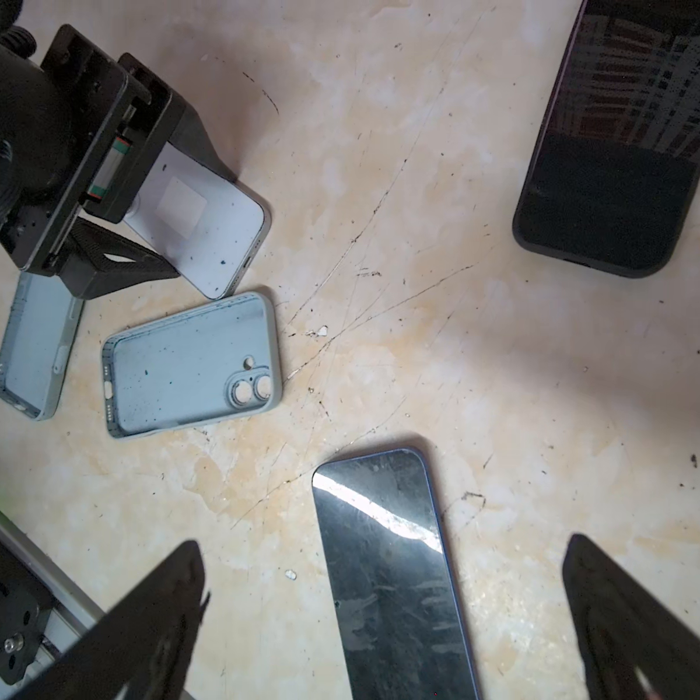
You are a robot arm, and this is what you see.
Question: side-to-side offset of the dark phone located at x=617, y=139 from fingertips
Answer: right by 117 mm

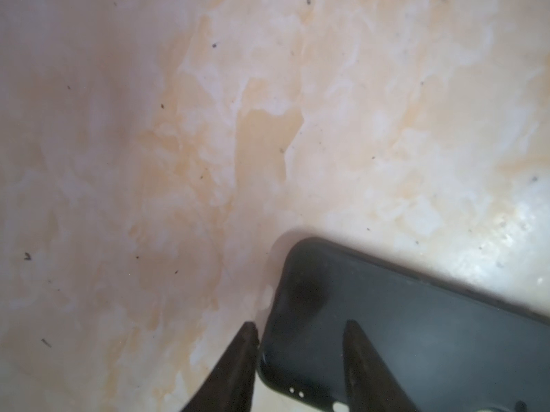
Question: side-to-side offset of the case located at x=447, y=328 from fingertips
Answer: right by 67 mm

